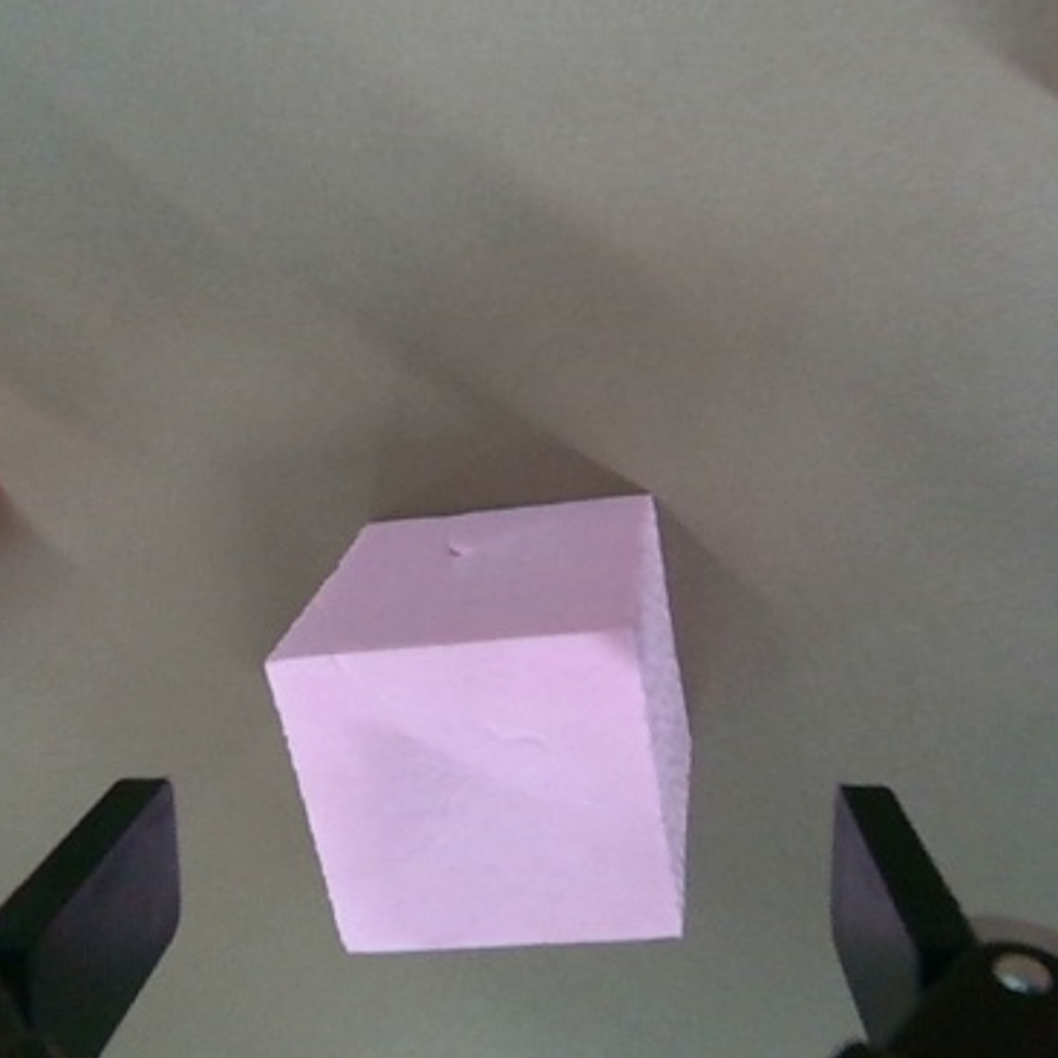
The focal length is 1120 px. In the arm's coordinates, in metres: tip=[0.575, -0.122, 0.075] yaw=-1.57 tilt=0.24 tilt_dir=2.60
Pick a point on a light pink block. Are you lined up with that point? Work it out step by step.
Light pink block: pixel (479, 678)
Where the gripper would land: (526, 765)
Error right in the image ≈ -0.007 m
Error up in the image ≈ 0.016 m
Image right, in the arm's axes = (cos(yaw), sin(yaw)) = (cos(-1.57), sin(-1.57)) = (0.001, -1.000)
Image up, in the arm's axes = (-sin(yaw), cos(yaw)) = (1.000, 0.001)
Move = error right * image right + error up * image up = -0.007 * (0.001, -1.000) + 0.016 * (1.000, 0.001) = (0.016, 0.007) m
New position = tip + move = (0.575, -0.122) + (0.016, 0.007) = (0.591, -0.115) m
Length of the move = sqrt(0.016^2 + 0.007^2) = 0.017 m
Lined up (within 0.02 m)? 0.017 < 0.02, so yes
